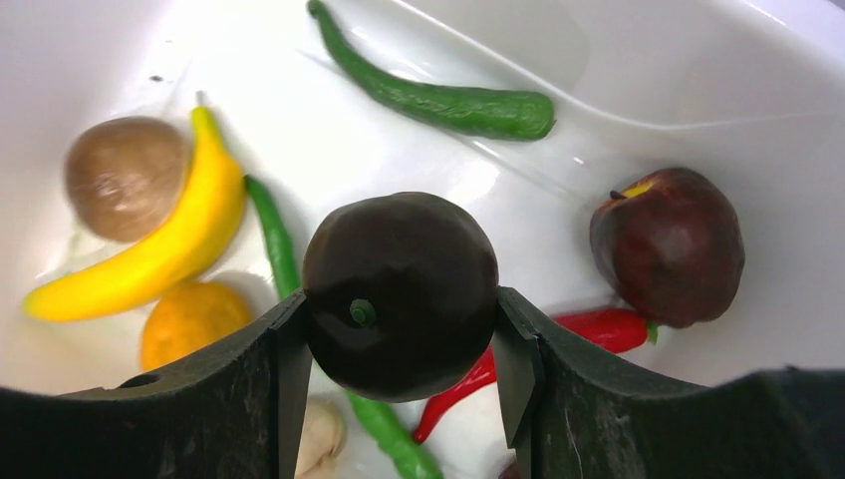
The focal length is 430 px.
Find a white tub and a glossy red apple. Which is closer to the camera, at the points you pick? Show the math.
White tub: pixel (694, 84), depth ~ 17.5 cm
Glossy red apple: pixel (667, 248), depth ~ 20.7 cm
Depths: 17.5 < 20.7
Closer to the camera: white tub
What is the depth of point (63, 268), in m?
0.27
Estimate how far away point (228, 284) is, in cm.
27.3
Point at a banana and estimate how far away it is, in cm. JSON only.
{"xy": [125, 281], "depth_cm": 24.2}
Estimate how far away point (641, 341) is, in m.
0.26
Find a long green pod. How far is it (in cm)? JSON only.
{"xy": [479, 112], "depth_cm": 23.9}
